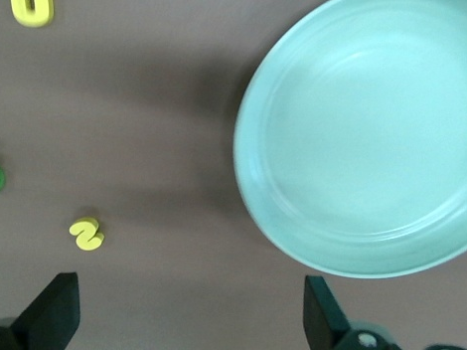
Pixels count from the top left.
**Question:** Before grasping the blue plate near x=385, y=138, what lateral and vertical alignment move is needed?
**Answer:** 12 cm to the right; 5 cm up

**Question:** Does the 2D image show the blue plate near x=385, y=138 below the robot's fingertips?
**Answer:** no

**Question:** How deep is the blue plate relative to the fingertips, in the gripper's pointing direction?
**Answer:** 10 cm

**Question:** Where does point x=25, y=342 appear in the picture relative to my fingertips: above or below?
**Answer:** below

